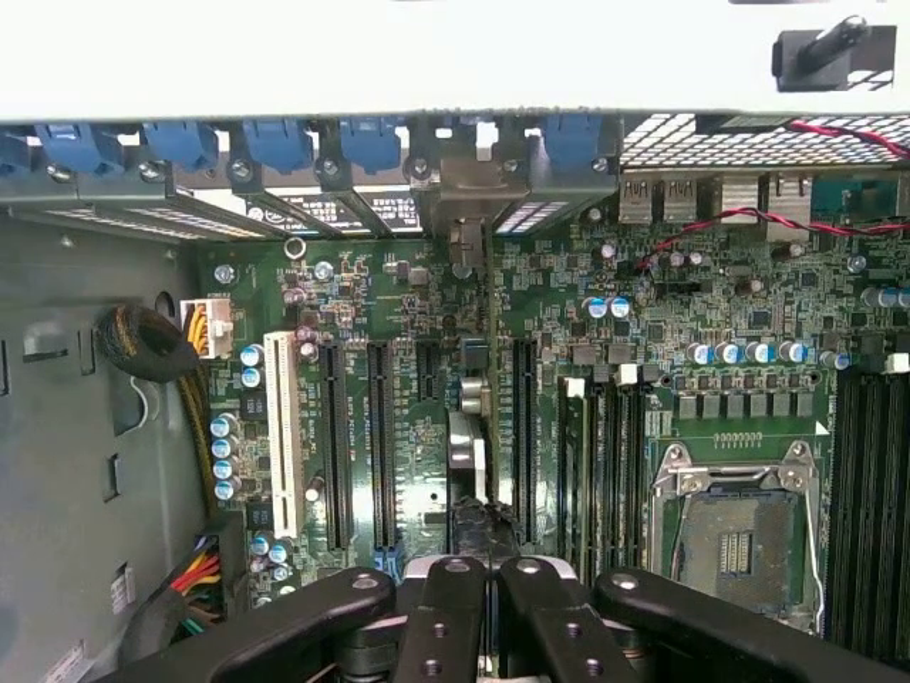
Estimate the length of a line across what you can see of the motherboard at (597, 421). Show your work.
Actual size ≈ 29.6 cm
Opposite edges: (213, 421), (897, 421)
Size in the image = 897 − 213 = 684 px
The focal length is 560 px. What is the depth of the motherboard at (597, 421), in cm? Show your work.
Depth = focal length × actual size / size in the image = 560 × 29.6 / 684 = 24.2 cm
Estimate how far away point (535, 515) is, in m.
0.24
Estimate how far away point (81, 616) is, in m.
0.17
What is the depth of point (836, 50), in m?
0.08
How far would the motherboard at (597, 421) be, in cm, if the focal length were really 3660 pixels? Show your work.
Depth = focal length × actual size / size in the image = 3660 × 29.6 / 684 = 158.4 cm
